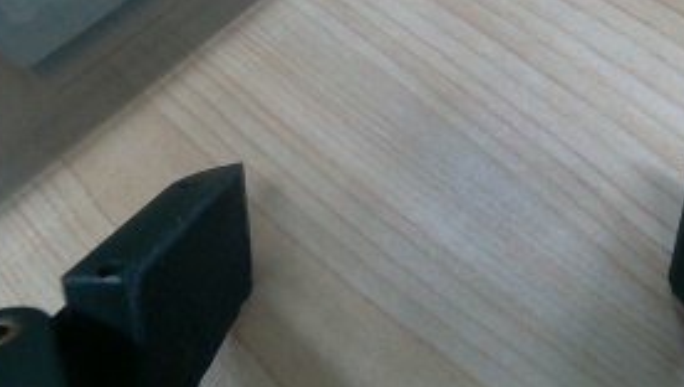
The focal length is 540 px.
Q: Guess how far the surface at (519, 174) is from the lens.
A. 3.3 cm
B. 10.7 cm
C. 5.9 cm
D. 19.5 cm
A: B
Q: Please tell me the depth of the surface at (318, 78) as seen from the camera.
A. 12.4 cm
B. 8.7 cm
C. 6.1 cm
A: A
Q: How much distance separates the camera from the surface at (291, 83)?
A. 12.4 cm
B. 6.1 cm
C. 4.2 cm
D. 8.7 cm
A: A
Q: Camera-to-surface at (226, 269) range?
A. 12.7 cm
B. 8.3 cm
A: B
Q: Estimate the true distance between the surface at (291, 83) and the surface at (318, 78).
A: 0.6 cm
